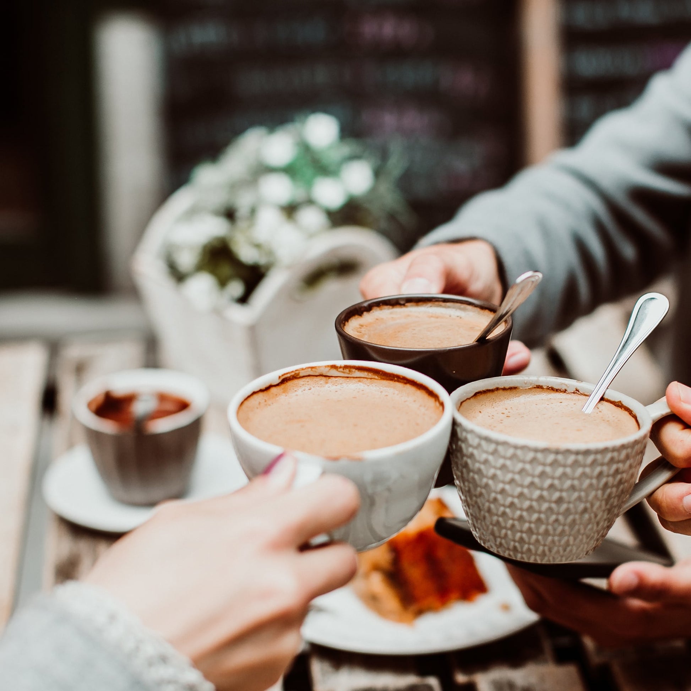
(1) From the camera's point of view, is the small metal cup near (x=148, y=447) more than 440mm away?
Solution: Yes.
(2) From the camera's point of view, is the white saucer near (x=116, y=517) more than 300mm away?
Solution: Yes.
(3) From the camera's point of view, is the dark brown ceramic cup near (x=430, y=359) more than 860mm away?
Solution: No.
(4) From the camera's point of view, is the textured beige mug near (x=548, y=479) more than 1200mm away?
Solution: No.
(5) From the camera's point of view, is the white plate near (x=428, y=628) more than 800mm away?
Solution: No.
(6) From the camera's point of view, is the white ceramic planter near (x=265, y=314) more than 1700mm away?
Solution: No.
